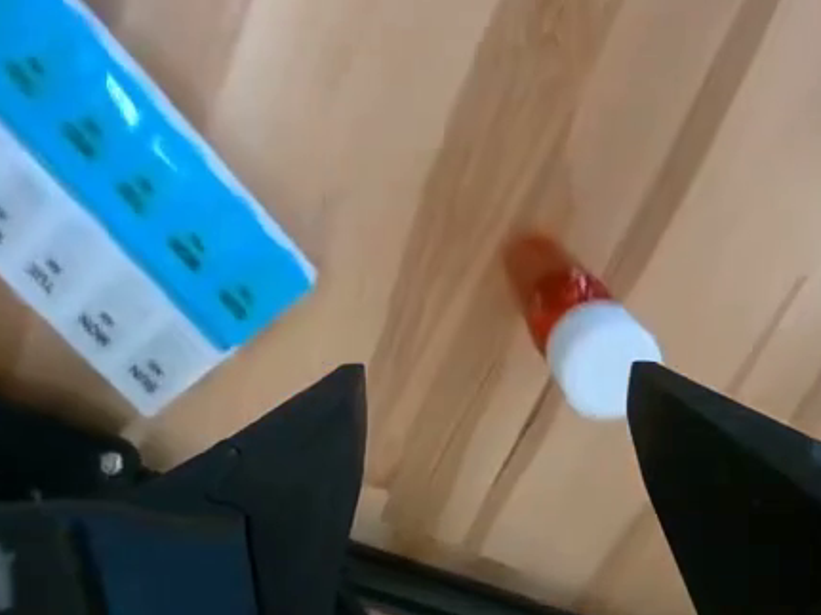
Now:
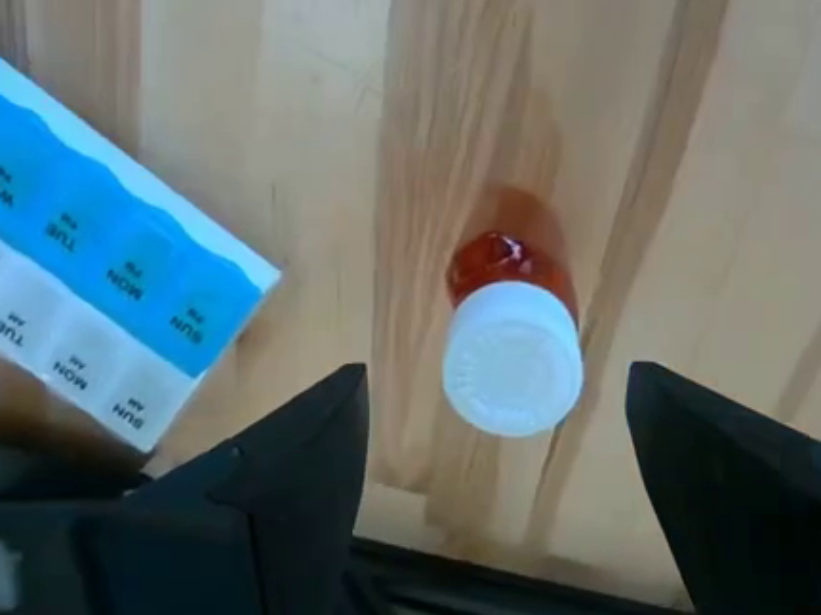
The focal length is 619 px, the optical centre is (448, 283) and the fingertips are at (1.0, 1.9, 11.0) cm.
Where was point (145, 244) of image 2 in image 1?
[214, 221]
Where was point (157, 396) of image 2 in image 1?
[179, 365]
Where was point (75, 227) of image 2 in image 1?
[149, 191]
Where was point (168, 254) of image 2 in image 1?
[233, 233]
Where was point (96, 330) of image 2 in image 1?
[135, 290]
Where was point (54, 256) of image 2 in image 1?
[116, 213]
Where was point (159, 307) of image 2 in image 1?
[211, 280]
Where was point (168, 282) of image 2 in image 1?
[227, 259]
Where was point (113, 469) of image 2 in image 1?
[90, 430]
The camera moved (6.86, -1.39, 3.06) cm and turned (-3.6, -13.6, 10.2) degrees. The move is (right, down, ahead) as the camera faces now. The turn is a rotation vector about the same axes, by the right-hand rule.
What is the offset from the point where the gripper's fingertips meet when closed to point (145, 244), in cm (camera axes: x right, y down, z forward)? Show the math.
In image 1: (214, 221)
Lens distortion: small
With the camera's turn undone = (214, 221) rotated by (3.6, 13.6, -10.2) degrees = (359, 214)
Parallax in x = 359 - 145 = 214 px
Pixels from centre = 359 - 448 = -89 px
Depth = (focal length * move right - pixels from centre * move ahead) / parallax = (619 * 6.86 - (-89) * 3.06) / 214 = (4246.34 - (-272.34)) / 214 = 4518.68 / 214 = 21.1 cm
Right of the camera = (x - centre x) * depth / focal length = (145 - 448) * 21.1 / 619 = -10.3 cm
Down from the camera = (y - centre y) * depth / focal length = (244 - 283) * 21.1 / 619 = -1.3 cm
From the fingertips = (right, down, depth) - fingertips = (-10.3, -1.3, 21.1) - (1.0, 1.9, 11.0) = (-11.3, -3.2, 10.1) cm
Would closing now pinch that exact spot? no
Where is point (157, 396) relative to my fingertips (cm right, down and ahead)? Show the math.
In image 1: (179, 365)
Lens distortion: small
With the camera's turn undone = (179, 365) rotated by (3.6, 13.6, -10.2) degrees = (354, 352)
Parallax in x = 354 - 157 = 197 px
Pixels from centre = 354 - 448 = -94 px
Depth = (focal length * move right - pixels from centre * move ahead) / parallax = (619 * 6.86 - (-94) * 3.06) / 197 = (4246.34 - (-287.64)) / 197 = 4533.98 / 197 = 23.0 cm
Right of the camera = (x - centre x) * depth / focal length = (157 - 448) * 23.0 / 619 = -10.8 cm
Down from the camera = (y - centre y) * depth / focal length = (396 - 283) * 23.0 / 619 = 4.2 cm
From the fingertips = (right, down, depth) - fingertips = (-10.8, 4.2, 23.0) - (1.0, 1.9, 11.0) = (-11.8, 2.3, 12.0) cm
Would closing now pinch that exact spot? no
